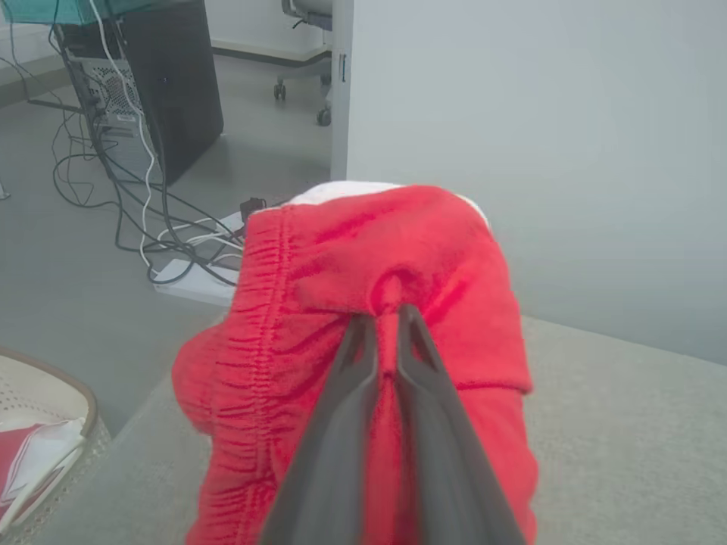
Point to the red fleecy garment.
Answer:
(378, 258)

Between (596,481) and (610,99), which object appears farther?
(610,99)

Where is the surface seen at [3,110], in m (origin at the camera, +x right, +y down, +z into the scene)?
(-1.630, -0.738, 1.747)

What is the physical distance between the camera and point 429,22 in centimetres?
47.1

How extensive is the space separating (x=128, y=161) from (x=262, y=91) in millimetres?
1145

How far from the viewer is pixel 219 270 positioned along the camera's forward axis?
909 mm

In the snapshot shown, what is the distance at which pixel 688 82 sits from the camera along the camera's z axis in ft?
1.329

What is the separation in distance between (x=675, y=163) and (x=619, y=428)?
399mm

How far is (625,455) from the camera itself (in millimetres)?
237

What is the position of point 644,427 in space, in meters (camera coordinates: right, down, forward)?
(0.211, 0.117, 0.256)

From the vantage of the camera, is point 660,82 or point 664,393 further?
point 660,82

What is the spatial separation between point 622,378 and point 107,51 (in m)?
1.291

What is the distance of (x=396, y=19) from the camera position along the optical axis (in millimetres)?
482

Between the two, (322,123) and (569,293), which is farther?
(322,123)

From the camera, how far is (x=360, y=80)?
0.544 metres

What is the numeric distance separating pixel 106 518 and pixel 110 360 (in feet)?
2.018

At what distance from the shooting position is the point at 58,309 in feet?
2.732

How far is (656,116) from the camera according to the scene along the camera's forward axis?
17.22 inches
